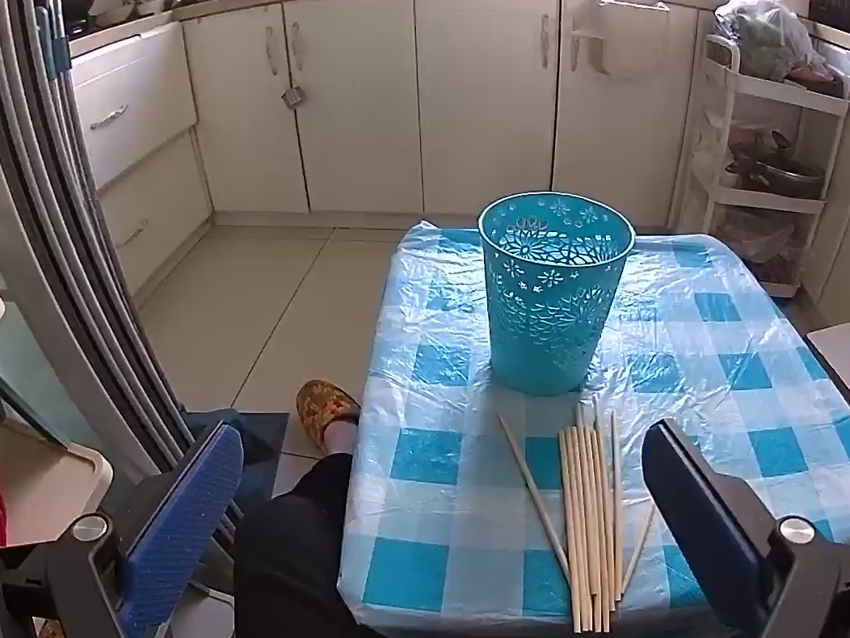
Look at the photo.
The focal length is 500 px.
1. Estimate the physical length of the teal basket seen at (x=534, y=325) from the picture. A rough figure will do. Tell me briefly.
Maybe 190 millimeters.
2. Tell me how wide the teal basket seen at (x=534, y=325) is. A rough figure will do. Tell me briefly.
Around 112 millimeters, I'd say.
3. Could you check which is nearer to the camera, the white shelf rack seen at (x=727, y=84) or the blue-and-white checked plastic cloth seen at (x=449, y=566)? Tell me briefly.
The blue-and-white checked plastic cloth is closer to the camera.
